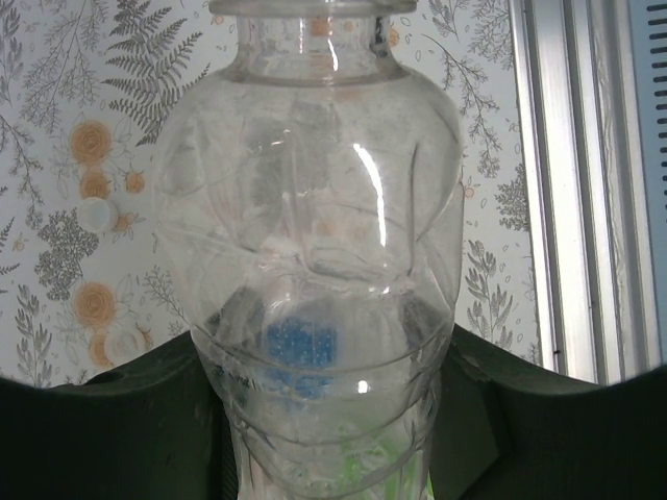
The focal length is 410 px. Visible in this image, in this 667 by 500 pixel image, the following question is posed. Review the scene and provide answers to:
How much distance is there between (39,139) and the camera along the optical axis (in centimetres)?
37.2

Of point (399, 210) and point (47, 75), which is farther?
point (47, 75)

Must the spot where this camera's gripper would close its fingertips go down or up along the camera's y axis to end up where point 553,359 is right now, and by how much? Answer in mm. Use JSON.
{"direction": "down", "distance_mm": 69}

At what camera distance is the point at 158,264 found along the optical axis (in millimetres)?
358

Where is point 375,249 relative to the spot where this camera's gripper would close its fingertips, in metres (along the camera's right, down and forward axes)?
(0.035, -0.020, 0.174)

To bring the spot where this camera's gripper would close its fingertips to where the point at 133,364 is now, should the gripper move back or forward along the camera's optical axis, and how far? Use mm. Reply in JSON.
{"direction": "back", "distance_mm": 63}

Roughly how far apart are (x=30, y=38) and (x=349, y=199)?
0.333 m

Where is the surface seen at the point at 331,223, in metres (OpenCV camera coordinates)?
(0.002, -0.022, 0.333)

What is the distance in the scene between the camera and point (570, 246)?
32.3 centimetres

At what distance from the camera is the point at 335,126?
329 mm

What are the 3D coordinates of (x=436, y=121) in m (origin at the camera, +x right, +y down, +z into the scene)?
(0.086, -0.105, 0.328)

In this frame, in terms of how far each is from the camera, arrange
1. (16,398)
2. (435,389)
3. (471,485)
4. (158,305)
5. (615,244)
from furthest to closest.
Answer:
1. (158,305)
2. (615,244)
3. (435,389)
4. (471,485)
5. (16,398)

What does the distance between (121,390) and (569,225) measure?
34.5 centimetres

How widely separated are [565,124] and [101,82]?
0.400 m

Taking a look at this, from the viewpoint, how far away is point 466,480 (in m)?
0.078

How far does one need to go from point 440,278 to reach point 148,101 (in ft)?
0.971

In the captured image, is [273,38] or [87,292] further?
[87,292]

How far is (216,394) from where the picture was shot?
0.313 feet

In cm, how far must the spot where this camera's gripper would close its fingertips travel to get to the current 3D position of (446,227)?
20.5

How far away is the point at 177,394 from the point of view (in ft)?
0.241

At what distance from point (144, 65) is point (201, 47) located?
0.055 metres

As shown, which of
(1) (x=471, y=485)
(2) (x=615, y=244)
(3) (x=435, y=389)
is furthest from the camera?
(2) (x=615, y=244)

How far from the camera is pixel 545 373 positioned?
79 millimetres

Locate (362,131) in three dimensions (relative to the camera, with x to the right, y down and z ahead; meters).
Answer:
(0.026, -0.095, 0.326)

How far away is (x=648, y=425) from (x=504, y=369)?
4.4 cm

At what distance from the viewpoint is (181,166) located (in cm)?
35.1

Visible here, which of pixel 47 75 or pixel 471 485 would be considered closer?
pixel 471 485
